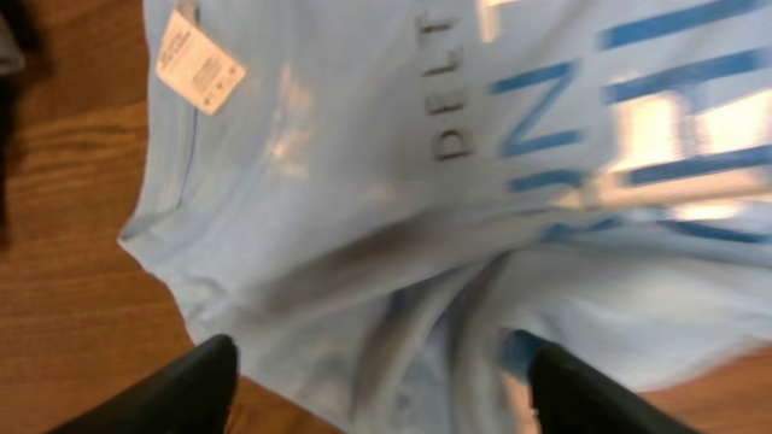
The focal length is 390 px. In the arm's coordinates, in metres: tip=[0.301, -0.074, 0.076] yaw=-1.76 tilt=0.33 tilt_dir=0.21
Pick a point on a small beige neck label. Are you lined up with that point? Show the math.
Small beige neck label: pixel (197, 68)
Going straight down, the gripper lands at: (409, 266)
Error right in the image: about -0.091 m
Error up in the image: about 0.084 m
Image right, in the arm's axes = (cos(yaw), sin(yaw)) = (cos(-1.76), sin(-1.76)) = (-0.188, -0.982)
Image up, in the arm's axes = (-sin(yaw), cos(yaw)) = (0.982, -0.188)
Move = error right * image right + error up * image up = -0.091 * (-0.188, -0.982) + 0.084 * (0.982, -0.188) = (0.100, 0.074) m
Goal = tip + move = (0.301, -0.074) + (0.100, 0.074) = (0.401, 0.000) m
Distance to move = sqrt(0.100^2 + 0.074^2) = 0.124 m
Lined up (within 0.02 m)? 0.124 >= 0.02, so no
